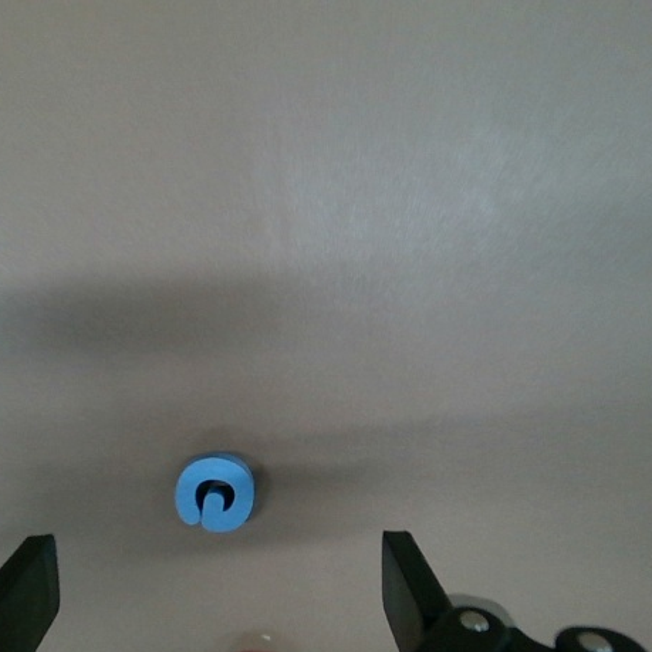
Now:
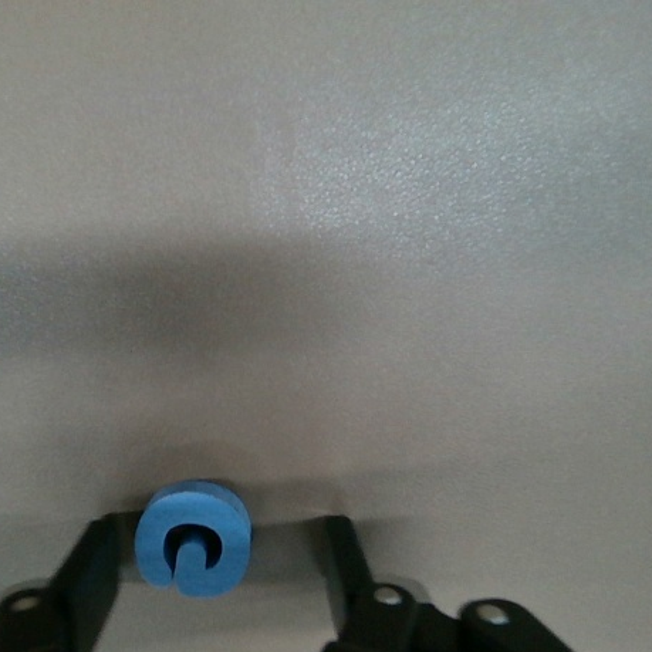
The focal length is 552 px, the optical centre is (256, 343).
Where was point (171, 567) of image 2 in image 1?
[200, 509]
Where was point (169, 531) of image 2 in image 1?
[199, 484]
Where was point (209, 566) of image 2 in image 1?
[225, 509]
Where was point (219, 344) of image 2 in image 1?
[238, 361]
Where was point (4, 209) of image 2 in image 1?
[101, 269]
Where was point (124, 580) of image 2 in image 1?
[166, 521]
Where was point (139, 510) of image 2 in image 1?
[179, 472]
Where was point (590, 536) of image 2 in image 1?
[482, 497]
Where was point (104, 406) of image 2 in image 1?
[159, 401]
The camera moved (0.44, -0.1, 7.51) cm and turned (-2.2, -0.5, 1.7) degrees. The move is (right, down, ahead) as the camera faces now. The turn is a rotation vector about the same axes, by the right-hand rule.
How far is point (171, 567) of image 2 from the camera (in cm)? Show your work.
In image 1: (200, 509)
Lens distortion: small
Without the rotation = (200, 509) rotated by (2.2, 0.5, -1.7) degrees = (210, 488)
Disparity in y = 488 - 567 = -79 px
Pixels from centre = 488 - 343 = 145 px
Depth = (focal length * move down - pixels from centre * move ahead) / disparity = (552 * (-0.1) - 145 * 7.51) / (-79) = (-55.2 - 1088.95) / (-79) = -1144.15 / (-79) = 14.5 cm
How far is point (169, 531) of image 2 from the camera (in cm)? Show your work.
In image 1: (199, 484)
Lens distortion: small
Without the rotation = (199, 484) rotated by (2.2, 0.5, -1.7) degrees = (208, 463)
Disparity in y = 463 - 531 = -68 px
Pixels from centre = 463 - 343 = 120 px
Depth = (focal length * move down - pixels from centre * move ahead) / disparity = (552 * (-0.1) - 120 * 7.51) / (-68) = (-55.2 - 901.2) / (-68) = -956.4 / (-68) = 14.1 cm
